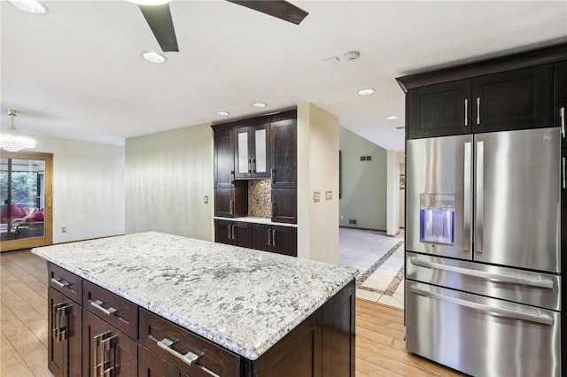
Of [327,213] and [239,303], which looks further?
[327,213]

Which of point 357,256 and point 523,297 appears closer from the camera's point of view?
point 523,297

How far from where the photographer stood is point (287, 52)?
6.75 ft

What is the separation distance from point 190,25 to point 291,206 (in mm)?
2299

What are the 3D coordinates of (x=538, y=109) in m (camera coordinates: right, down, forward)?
(1.75, -0.54, 1.83)

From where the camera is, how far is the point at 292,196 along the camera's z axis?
3463 mm

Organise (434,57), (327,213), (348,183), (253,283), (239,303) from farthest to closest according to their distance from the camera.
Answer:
1. (348,183)
2. (327,213)
3. (434,57)
4. (253,283)
5. (239,303)

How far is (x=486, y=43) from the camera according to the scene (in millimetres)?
1915

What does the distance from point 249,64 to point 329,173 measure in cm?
199

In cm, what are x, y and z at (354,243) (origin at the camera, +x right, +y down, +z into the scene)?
(172, 134, 644)

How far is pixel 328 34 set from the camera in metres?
1.81

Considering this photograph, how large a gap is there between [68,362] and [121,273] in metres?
0.86

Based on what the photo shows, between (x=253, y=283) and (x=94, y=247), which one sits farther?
(x=94, y=247)

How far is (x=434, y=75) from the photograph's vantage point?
217 centimetres

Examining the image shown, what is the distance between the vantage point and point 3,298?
332 centimetres

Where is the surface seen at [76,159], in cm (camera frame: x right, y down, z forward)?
(-490, -68, 632)

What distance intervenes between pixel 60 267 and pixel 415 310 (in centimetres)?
266

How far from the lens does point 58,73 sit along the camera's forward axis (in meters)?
2.43

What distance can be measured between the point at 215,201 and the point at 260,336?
3.62 metres

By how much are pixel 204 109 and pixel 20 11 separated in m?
2.10

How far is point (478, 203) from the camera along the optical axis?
1.99 meters

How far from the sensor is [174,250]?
78.4 inches

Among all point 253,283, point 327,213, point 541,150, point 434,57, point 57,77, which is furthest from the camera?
point 327,213
